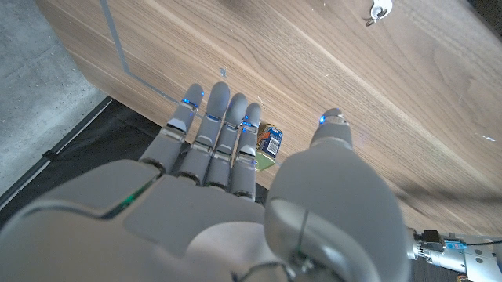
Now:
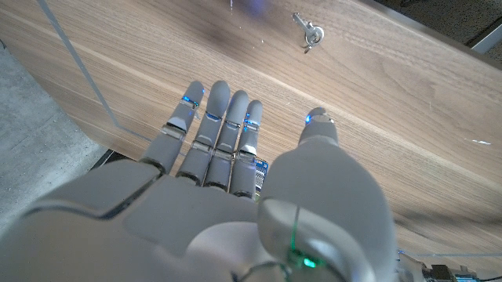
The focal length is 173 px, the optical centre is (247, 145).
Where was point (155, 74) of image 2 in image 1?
[190, 19]
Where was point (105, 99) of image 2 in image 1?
[119, 39]
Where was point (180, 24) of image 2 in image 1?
out of view
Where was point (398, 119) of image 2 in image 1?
[426, 107]
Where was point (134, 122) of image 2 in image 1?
[148, 70]
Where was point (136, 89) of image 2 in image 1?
[162, 33]
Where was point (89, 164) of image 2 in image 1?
[85, 108]
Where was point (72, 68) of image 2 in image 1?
out of view
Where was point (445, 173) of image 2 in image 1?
[444, 162]
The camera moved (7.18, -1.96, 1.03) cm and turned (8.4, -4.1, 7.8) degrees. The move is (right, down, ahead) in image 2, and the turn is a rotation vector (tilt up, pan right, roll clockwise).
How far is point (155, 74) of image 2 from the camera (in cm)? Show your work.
Match in image 1: (190, 19)
Lens distortion: small, but non-square pixels can throw off triangulation
Depth by eye ≈ 32.3 cm
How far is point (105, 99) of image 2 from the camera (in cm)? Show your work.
Match in image 1: (119, 39)
Lens distortion: small, but non-square pixels can throw off triangulation
Depth by eye ≈ 45.1 cm
